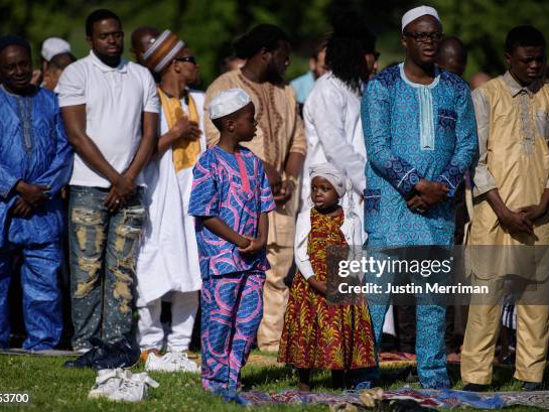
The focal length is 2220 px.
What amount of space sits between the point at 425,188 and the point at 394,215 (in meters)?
0.44

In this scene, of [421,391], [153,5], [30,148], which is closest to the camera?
[421,391]

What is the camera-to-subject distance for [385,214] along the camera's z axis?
53.1 ft

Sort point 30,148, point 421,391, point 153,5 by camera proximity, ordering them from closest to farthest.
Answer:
point 421,391 → point 30,148 → point 153,5

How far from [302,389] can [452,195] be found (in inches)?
69.9

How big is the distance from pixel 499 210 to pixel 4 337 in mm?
4976

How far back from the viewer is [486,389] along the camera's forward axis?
16.7 metres

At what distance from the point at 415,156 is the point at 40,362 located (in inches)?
147

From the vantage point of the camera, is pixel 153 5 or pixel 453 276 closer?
pixel 453 276

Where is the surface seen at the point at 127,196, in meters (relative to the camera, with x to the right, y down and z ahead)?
(-1.25, -0.08, 18.87)

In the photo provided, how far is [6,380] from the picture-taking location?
16.2 m

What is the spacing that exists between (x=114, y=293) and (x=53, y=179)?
1101 millimetres

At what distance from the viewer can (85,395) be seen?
50.0 feet

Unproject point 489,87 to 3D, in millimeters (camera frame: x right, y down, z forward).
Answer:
(1630, -903, 16884)

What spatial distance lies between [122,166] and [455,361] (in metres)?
3.37

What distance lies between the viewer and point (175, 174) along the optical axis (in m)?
19.9

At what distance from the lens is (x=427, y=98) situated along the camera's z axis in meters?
16.2

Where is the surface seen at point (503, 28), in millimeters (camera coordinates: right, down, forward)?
(4999, -3876, 48584)

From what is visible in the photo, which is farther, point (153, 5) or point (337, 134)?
point (153, 5)

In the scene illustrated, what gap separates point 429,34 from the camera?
634 inches

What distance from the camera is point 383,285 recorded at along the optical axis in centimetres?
1635

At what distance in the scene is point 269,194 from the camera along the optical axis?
52.6ft
